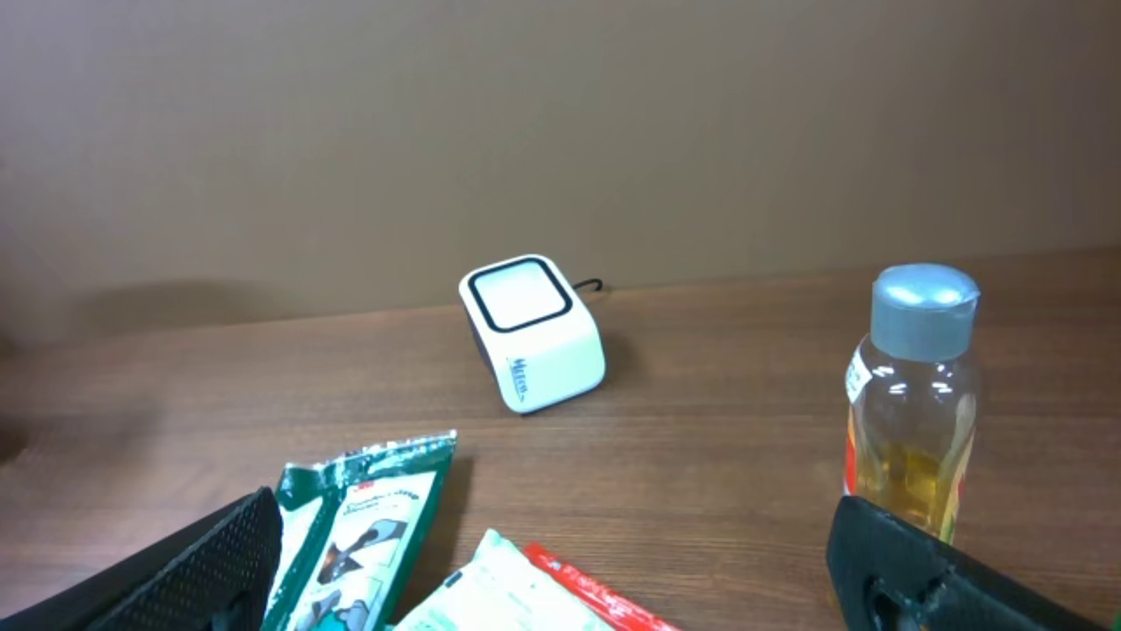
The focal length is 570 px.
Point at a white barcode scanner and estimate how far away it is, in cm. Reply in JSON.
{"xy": [531, 333], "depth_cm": 44.2}
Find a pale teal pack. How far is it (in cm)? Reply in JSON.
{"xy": [505, 593], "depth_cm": 27.4}
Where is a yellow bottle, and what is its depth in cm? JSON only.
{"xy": [911, 412], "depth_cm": 20.4}
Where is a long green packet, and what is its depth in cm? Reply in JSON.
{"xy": [359, 524], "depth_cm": 33.1}
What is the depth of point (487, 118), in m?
0.579
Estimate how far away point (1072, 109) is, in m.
0.484
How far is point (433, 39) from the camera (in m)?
0.554
